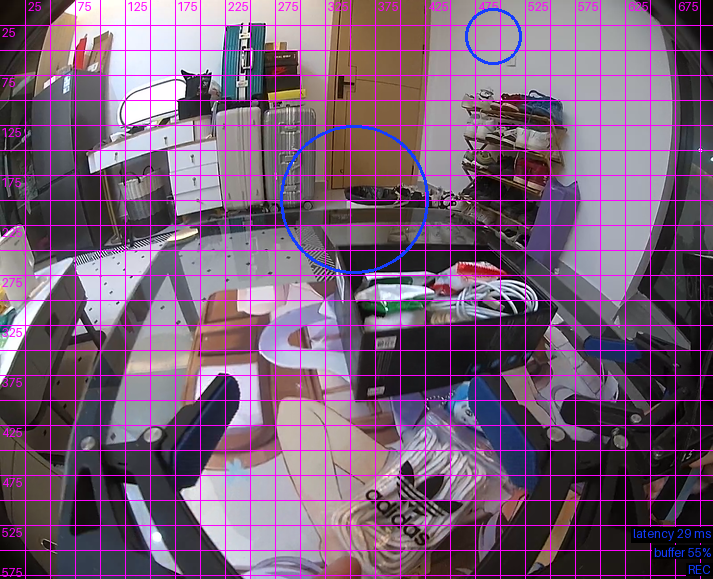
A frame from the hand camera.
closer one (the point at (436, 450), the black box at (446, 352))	The point at (436, 450).
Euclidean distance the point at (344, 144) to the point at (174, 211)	59.7 inches.
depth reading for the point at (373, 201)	45.8 inches.
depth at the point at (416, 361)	7.2 inches.
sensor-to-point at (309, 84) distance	67.3 inches.
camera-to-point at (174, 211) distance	63.1 inches.
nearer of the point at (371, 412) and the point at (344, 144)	The point at (371, 412).
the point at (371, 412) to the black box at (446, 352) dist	2.8 inches.
